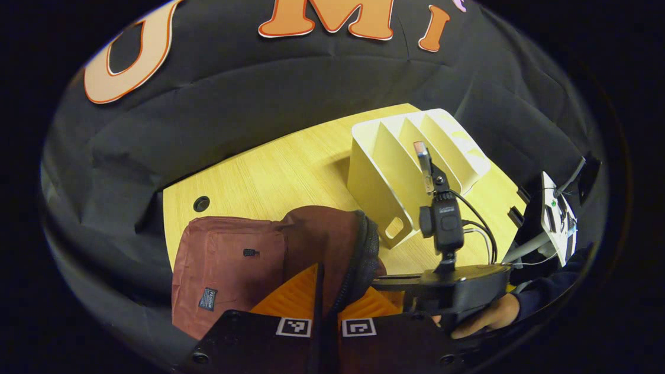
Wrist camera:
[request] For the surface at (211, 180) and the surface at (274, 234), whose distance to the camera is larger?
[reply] The surface at (211, 180)
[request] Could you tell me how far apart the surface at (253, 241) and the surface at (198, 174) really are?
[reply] 37.8 centimeters
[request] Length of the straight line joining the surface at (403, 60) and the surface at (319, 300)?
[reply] 74.0 centimeters
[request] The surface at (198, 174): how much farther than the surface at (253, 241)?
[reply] 18.8 centimeters
